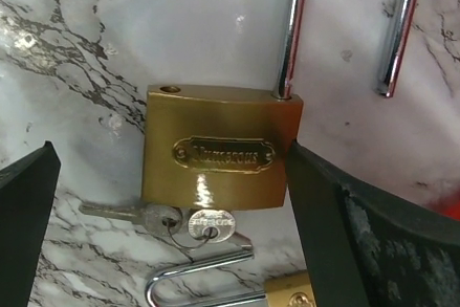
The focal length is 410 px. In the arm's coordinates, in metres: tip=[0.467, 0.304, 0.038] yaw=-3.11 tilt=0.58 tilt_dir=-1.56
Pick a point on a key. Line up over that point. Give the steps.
Key: pixel (161, 220)
Going straight down, the gripper lands at: (170, 154)
Error right in the picture ~ -0.004 m
Error up in the picture ~ -0.031 m
Picture right, in the arm's axes = (cos(yaw), sin(yaw)) = (cos(-3.11), sin(-3.11)) = (-1.000, -0.032)
Picture up, in the arm's axes = (-sin(yaw), cos(yaw)) = (0.032, -1.000)
Move = error right * picture right + error up * picture up = -0.004 * (-1.000, -0.032) + (-0.031) * (0.032, -1.000) = (0.003, 0.031) m
Goal = tip + move = (0.467, 0.304) + (0.003, 0.031) = (0.470, 0.335) m
Distance to move = sqrt(0.003**2 + 0.031**2) = 0.031 m
Lined up already (within 0.02 m)? 0.031 >= 0.02, so no
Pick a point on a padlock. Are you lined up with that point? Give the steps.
Padlock: pixel (218, 141)
Going straight down, the gripper lands at: (170, 154)
Error right in the picture ~ 0.017 m
Error up in the picture ~ 0.004 m
Picture right, in the arm's axes = (cos(yaw), sin(yaw)) = (cos(-3.11), sin(-3.11)) = (-1.000, -0.032)
Picture up, in the arm's axes = (-sin(yaw), cos(yaw)) = (0.032, -1.000)
Move = error right * picture right + error up * picture up = 0.017 * (-1.000, -0.032) + 0.004 * (0.032, -1.000) = (-0.017, -0.005) m
Goal = tip + move = (0.467, 0.304) + (-0.017, -0.005) = (0.450, 0.299) m
Distance to move = sqrt((-0.017)**2 + (-0.005)**2) = 0.018 m
Lined up (within 0.02 m)? 0.018 < 0.02, so yes
